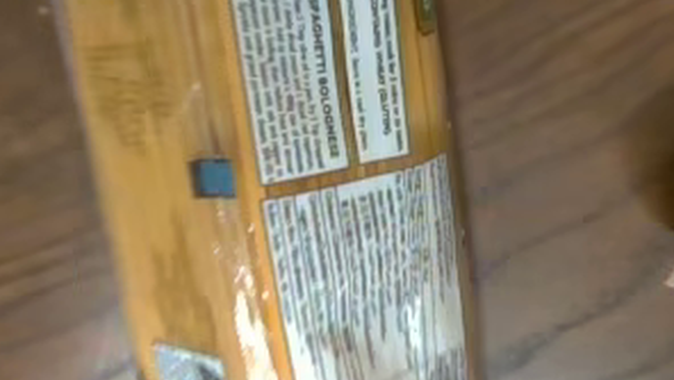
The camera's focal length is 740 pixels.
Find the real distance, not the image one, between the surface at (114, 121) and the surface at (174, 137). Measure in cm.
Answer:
about 1.6 centimetres
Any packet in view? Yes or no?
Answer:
yes
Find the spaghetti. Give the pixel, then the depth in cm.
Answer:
(319, 215), 16.1 centimetres
